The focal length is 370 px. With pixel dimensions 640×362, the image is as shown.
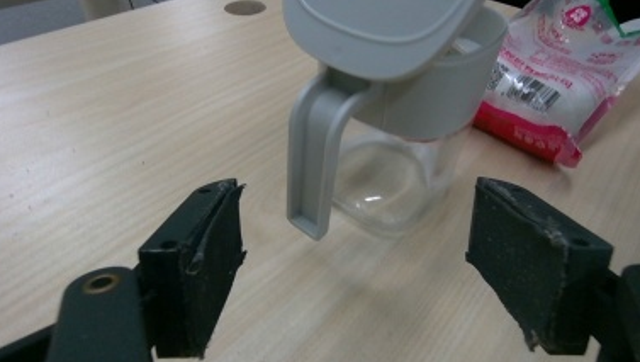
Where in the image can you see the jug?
[392,141]

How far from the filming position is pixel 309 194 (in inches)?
6.30

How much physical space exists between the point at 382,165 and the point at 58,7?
2258 mm

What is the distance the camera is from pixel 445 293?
180mm

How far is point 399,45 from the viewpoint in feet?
0.372

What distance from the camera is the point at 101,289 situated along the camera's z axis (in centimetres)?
6.4

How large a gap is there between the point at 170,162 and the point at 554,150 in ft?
0.819

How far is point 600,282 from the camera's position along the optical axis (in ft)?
0.212

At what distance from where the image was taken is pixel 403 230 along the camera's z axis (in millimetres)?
207

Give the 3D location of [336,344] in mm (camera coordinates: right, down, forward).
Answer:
(7, 71, 162)

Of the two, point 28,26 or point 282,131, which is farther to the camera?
point 28,26

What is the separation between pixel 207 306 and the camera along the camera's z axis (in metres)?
0.077

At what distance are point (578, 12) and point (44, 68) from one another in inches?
18.38

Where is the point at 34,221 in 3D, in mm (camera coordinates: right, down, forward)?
(-157, 22, 205)

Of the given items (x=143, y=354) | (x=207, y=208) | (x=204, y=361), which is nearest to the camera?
(x=143, y=354)

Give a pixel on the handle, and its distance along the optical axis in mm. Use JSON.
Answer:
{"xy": [311, 167], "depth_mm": 149}

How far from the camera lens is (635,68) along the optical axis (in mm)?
264

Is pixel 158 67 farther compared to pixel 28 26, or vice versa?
pixel 28 26

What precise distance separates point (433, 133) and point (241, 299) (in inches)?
4.57
